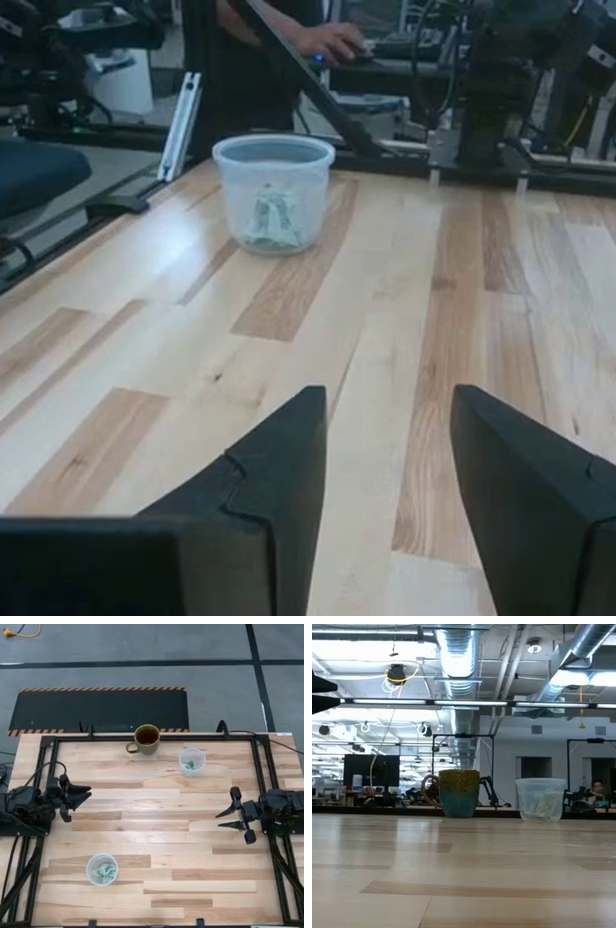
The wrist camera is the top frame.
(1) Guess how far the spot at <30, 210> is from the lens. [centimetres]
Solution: 149 centimetres
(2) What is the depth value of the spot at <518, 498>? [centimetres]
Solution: 7 centimetres
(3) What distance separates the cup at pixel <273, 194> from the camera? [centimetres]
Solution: 46 centimetres
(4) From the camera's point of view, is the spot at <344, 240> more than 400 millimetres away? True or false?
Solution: true
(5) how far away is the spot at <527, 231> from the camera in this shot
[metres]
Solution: 0.55 metres
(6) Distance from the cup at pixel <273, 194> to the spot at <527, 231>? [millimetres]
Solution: 269 millimetres
